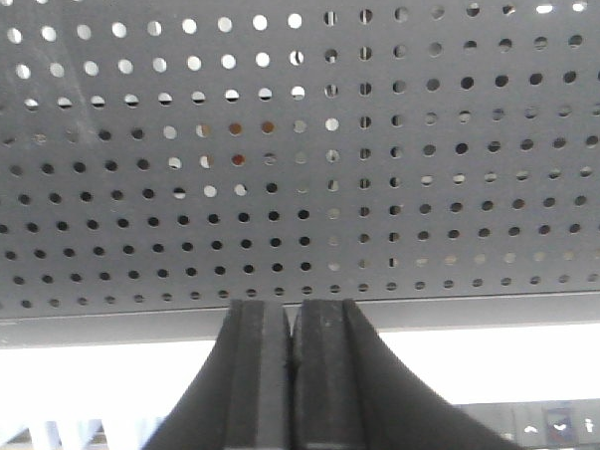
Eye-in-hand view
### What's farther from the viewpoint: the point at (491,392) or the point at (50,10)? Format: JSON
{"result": "point at (491,392)"}

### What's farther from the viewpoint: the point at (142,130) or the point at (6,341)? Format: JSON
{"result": "point at (6,341)"}

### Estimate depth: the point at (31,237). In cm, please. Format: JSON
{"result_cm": 26.8}

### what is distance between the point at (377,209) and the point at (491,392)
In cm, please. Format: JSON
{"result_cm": 11.7}

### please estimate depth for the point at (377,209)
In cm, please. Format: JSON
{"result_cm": 26.4}

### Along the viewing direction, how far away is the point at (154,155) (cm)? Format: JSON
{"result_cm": 24.9}

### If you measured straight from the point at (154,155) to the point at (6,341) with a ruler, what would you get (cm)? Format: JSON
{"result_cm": 15.3}

